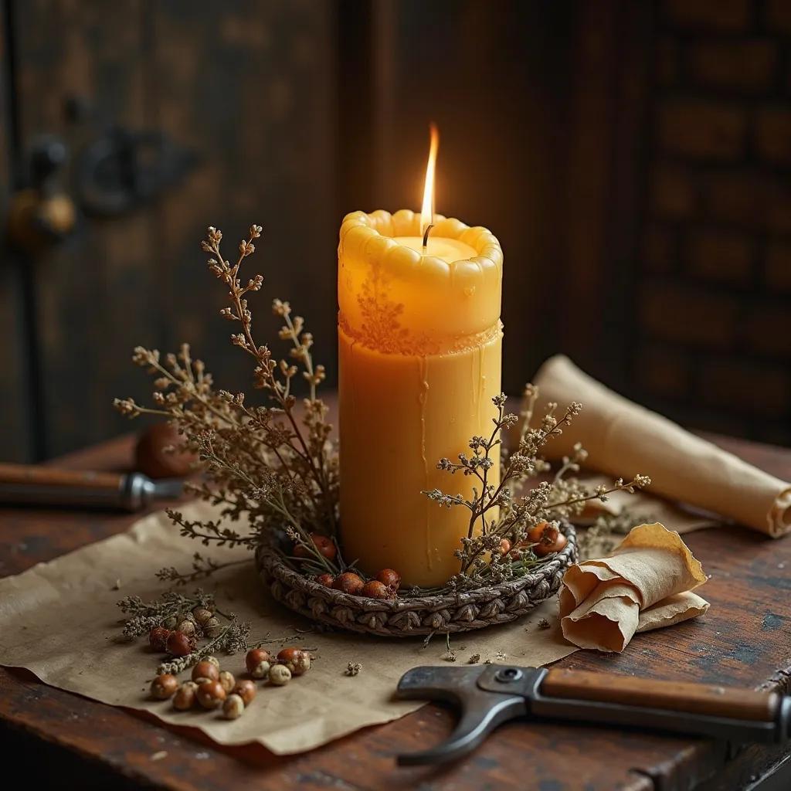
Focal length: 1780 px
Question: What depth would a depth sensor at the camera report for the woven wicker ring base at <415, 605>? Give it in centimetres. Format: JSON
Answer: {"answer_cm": 71.5}

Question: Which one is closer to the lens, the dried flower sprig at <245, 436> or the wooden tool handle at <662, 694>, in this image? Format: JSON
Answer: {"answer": "wooden tool handle"}

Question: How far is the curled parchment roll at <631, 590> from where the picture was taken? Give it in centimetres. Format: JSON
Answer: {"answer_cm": 73.3}

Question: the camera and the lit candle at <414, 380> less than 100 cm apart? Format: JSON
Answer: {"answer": true}

